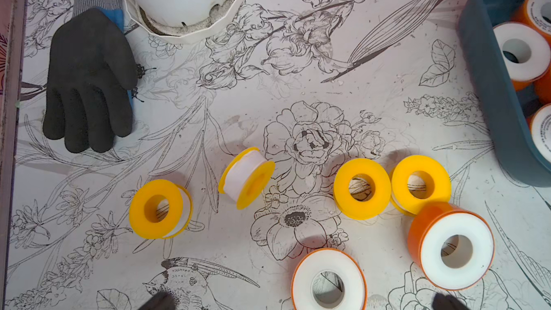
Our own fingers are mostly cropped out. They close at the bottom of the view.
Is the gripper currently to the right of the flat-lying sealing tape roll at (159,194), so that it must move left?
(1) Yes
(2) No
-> 1
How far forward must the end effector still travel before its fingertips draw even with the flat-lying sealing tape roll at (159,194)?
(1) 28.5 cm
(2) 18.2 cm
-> 2
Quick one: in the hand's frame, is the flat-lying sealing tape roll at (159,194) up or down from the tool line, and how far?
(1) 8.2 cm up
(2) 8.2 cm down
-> 2
